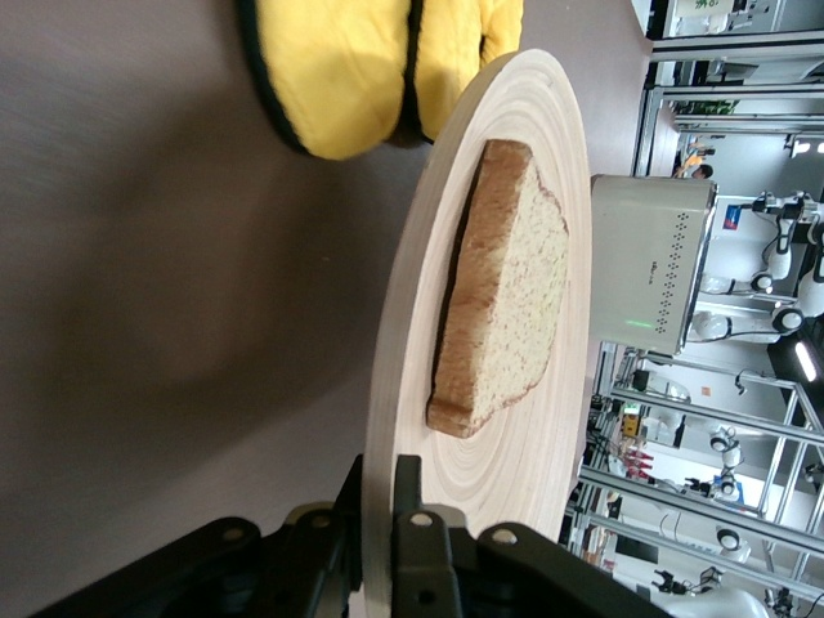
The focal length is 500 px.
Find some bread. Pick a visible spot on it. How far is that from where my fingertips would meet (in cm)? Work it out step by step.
Where the fingertips would meet: pixel (384, 503), depth ≈ 16.4 cm
Bread: pixel (510, 271), depth ≈ 17.2 cm
Ahead = object depth - fingertip depth = 17.2 - 16.4 = 0.8 cm
Right of the fingertips ≈ 4.3 cm
Down from the fingertips ≈ -7.7 cm
Straight-line distance = √(ahead² + right² + down²) = √(0.8² + 4.3² + (-7.7)²) = 8.9 cm
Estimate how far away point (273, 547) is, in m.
0.115
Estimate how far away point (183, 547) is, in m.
0.107
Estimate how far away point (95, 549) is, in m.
0.154
